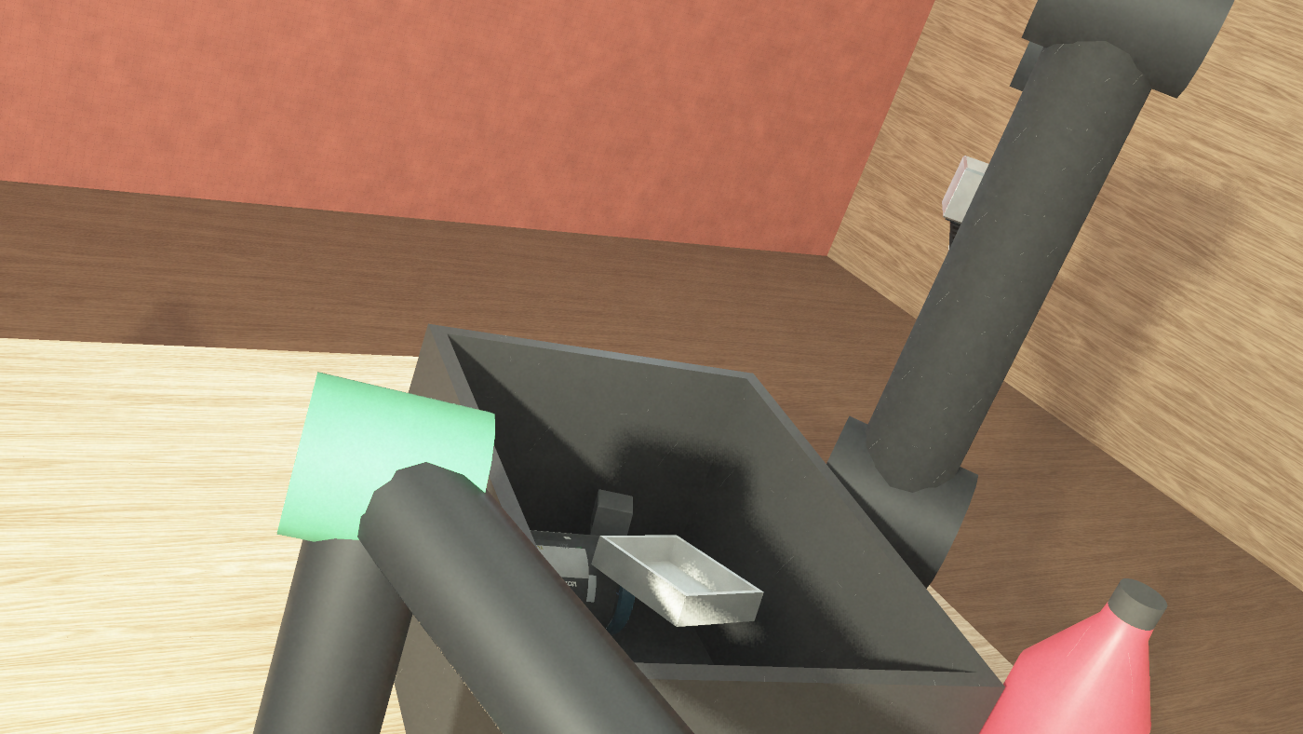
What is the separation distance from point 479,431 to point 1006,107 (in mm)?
3811

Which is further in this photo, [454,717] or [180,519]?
[180,519]

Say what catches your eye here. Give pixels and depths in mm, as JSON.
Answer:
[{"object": "tray", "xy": [680, 573], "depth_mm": 1027}]

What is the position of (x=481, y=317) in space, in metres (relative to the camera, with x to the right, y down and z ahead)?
(-0.423, -0.124, 3.086)

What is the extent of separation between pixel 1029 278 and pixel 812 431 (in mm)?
2231

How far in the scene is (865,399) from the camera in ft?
11.36

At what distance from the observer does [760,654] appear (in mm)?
1010

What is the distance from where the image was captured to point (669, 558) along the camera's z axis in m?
1.05

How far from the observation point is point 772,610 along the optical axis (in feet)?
3.29

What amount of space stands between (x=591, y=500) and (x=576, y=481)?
0.091 feet

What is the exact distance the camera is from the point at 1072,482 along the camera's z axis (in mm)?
3429

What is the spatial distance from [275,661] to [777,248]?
13.165ft

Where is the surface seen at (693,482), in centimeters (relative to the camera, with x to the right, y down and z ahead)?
(3.9, 10.5, 112.7)

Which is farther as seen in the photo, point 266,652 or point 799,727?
point 266,652

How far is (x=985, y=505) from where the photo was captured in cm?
309.4

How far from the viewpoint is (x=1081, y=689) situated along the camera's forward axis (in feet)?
2.45

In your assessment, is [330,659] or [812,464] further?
[812,464]

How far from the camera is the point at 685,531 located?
1149 mm
